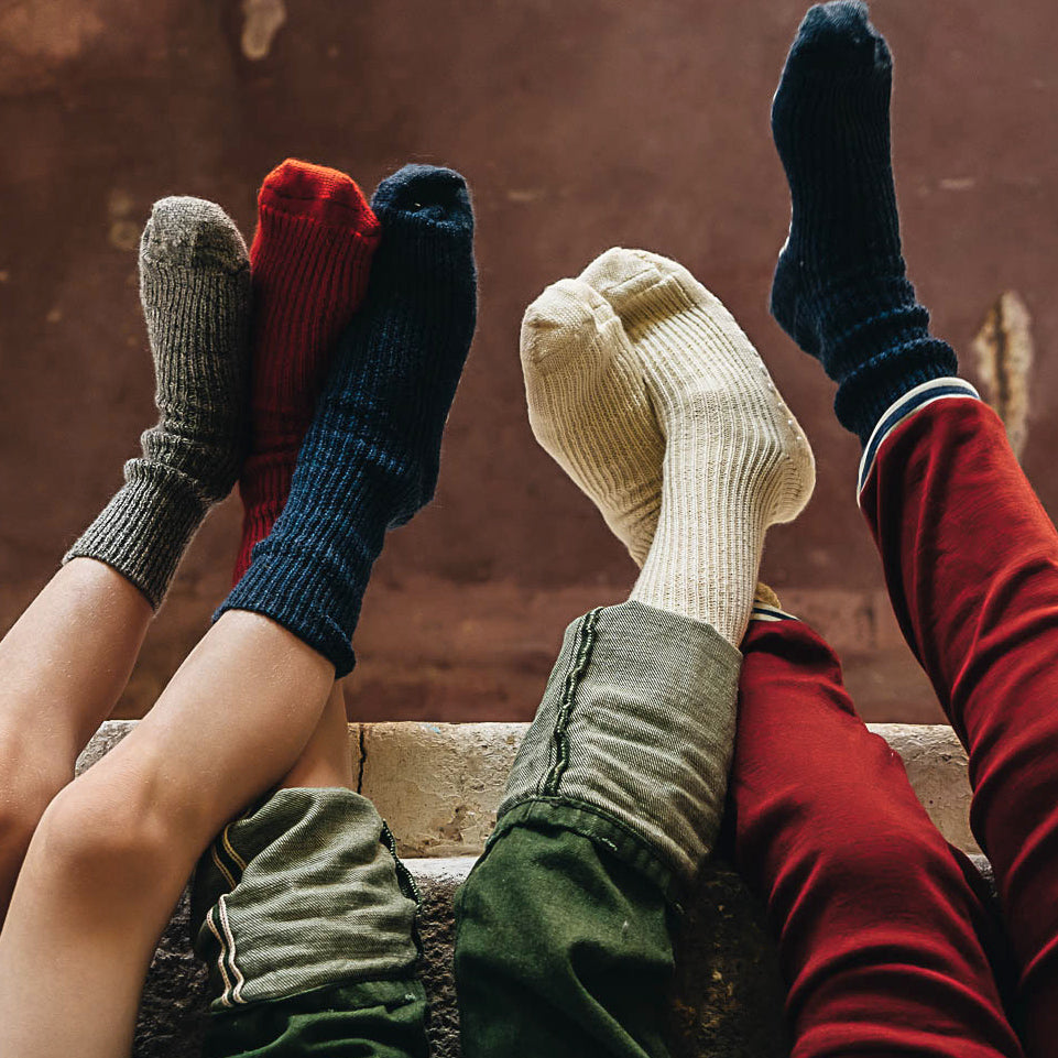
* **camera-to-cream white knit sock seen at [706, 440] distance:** 35.9 in
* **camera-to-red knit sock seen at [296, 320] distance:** 37.9 in
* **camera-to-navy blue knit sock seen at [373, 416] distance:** 36.1 in
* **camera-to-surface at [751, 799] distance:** 29.0 in
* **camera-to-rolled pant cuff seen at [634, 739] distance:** 28.8 in
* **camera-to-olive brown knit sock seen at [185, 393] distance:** 37.1 in
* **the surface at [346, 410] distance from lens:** 36.1 in
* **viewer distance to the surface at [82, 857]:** 27.2 in
